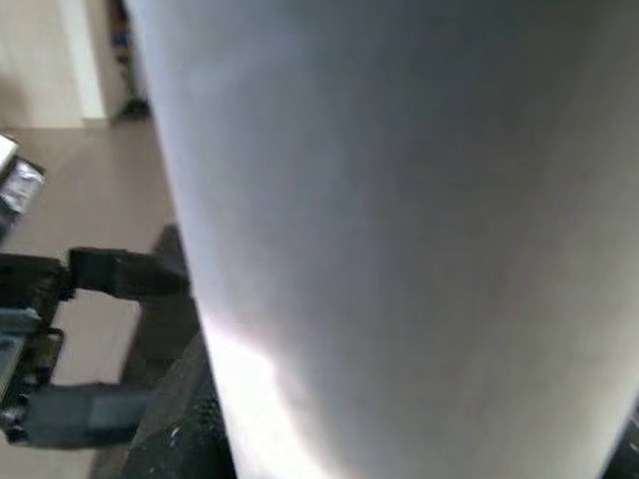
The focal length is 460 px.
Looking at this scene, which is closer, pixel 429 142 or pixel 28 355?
pixel 429 142

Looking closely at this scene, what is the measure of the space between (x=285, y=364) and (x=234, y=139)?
0.091 ft

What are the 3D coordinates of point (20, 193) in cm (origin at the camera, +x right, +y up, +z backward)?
(-11.3, 1.7, -17.3)

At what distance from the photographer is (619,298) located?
0.05 m

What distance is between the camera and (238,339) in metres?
0.06

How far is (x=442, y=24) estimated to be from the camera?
0.125 ft

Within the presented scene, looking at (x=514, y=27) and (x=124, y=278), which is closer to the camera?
(x=514, y=27)

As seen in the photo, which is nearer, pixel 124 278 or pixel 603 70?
pixel 603 70

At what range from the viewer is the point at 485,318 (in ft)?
0.16

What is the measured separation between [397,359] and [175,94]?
0.04m

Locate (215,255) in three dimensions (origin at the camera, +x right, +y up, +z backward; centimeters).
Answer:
(-1.3, -0.2, -5.6)

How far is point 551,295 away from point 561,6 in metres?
0.03

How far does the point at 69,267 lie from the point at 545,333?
0.23m

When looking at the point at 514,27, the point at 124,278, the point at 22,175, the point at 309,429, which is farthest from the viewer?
the point at 124,278

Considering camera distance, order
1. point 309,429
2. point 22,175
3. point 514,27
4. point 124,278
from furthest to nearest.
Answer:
point 124,278
point 22,175
point 309,429
point 514,27

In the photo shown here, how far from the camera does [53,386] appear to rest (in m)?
0.18

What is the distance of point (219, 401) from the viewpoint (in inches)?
2.60

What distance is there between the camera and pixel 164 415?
65 mm

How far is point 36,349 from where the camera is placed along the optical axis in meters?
0.19

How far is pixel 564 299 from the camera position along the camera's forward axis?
0.05 m

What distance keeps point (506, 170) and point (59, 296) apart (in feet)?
0.71

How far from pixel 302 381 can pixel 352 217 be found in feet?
0.08

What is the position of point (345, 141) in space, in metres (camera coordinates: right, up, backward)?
(0.003, 0.009, -0.043)
